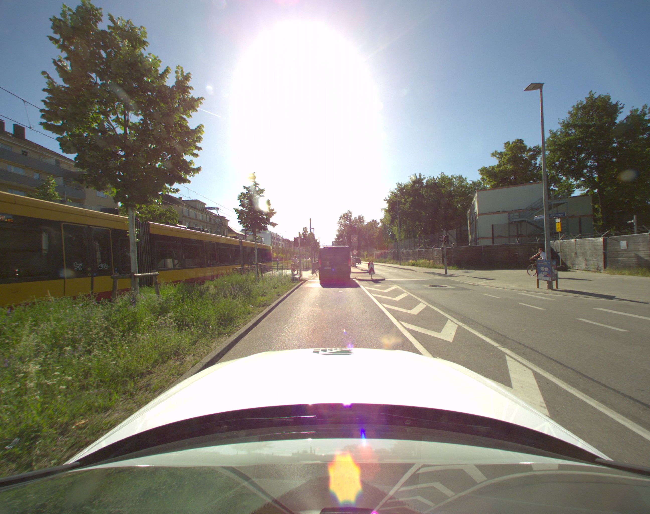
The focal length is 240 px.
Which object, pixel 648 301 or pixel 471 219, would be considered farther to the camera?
pixel 471 219

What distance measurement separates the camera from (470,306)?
23.4 ft

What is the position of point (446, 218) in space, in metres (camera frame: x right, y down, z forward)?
(19.61, -6.08, 40.90)

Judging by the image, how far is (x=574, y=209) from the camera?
3408 centimetres

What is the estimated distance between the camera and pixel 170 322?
456cm

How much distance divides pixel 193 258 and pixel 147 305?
10254 millimetres

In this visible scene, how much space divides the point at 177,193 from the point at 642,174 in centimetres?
4238

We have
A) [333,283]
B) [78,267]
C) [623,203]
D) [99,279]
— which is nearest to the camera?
[78,267]

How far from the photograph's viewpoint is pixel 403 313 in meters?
6.31

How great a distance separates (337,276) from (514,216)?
24.4 metres

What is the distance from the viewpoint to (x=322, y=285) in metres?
13.0

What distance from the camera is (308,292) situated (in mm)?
10414

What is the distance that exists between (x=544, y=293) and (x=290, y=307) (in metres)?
9.85

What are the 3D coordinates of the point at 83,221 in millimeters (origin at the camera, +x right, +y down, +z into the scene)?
(-7510, -1009, 7414)

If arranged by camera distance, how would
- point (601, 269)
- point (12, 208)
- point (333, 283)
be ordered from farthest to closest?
point (601, 269)
point (333, 283)
point (12, 208)

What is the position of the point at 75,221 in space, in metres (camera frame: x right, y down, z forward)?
(-7.53, -1.00, 7.21)

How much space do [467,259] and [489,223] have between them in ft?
28.0

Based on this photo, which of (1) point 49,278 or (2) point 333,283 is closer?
(1) point 49,278

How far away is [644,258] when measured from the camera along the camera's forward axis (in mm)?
12647

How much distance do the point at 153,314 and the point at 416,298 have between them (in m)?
7.47

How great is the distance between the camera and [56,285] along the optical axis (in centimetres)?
658

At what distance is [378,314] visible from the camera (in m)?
6.43

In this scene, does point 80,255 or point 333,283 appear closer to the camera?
point 80,255
